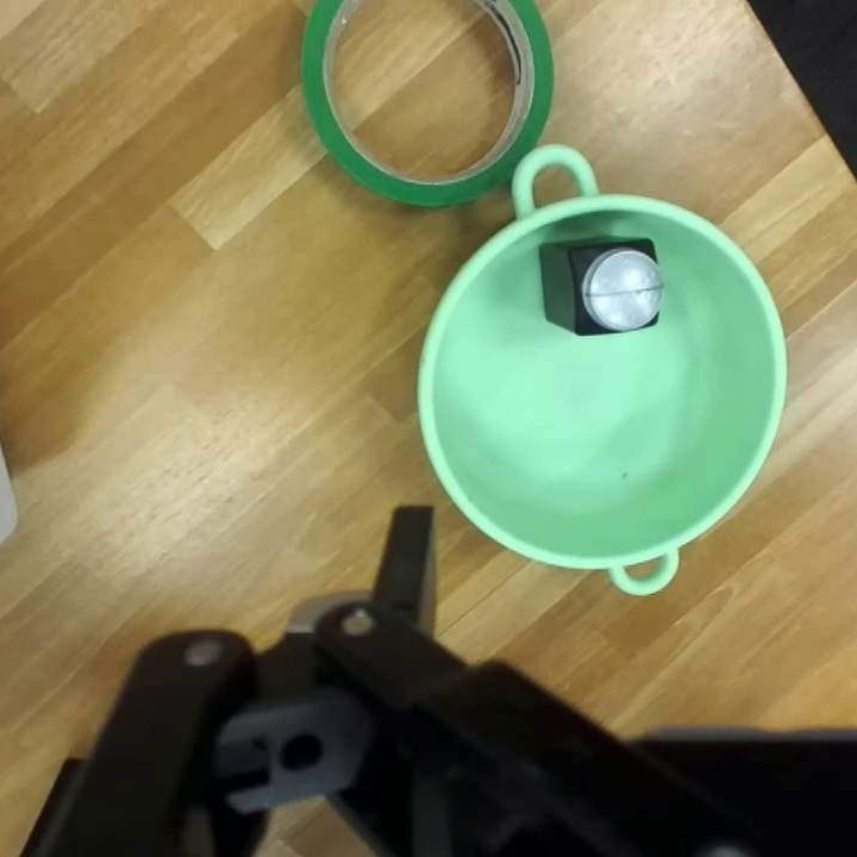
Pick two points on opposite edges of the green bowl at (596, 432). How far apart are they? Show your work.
True size ≈ 15.3 cm
Edge pixels: (513, 550), (691, 213)
Size in pixels = √((691 - 513)² + (550 - 213)²) = 381 px
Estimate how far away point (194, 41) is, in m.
0.345
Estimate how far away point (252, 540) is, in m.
0.400
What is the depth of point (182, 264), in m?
0.364
